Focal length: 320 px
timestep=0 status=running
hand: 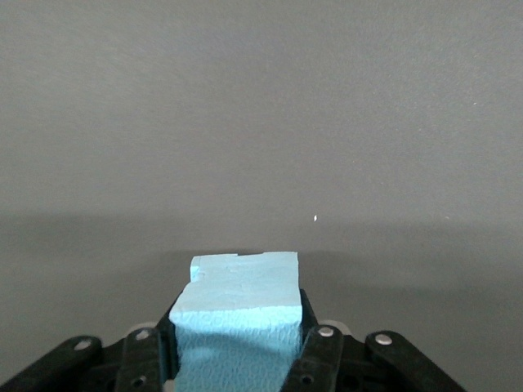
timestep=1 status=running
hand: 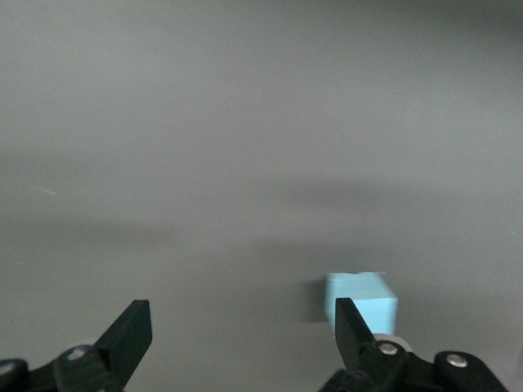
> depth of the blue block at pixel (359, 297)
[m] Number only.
0.383
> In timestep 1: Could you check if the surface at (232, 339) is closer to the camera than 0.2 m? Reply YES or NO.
NO
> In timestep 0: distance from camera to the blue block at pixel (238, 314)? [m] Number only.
0.124
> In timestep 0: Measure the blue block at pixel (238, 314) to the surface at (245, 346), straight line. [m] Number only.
0.013
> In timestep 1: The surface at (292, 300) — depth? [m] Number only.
0.413
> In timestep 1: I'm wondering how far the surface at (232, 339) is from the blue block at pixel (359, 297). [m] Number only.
0.179
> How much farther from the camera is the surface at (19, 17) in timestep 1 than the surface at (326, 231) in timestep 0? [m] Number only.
0.092
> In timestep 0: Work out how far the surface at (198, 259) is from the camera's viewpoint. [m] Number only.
0.182
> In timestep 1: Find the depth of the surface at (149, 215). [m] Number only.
0.371
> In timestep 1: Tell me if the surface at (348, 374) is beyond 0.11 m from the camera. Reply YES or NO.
NO
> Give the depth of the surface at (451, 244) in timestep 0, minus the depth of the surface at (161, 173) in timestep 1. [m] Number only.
-0.141
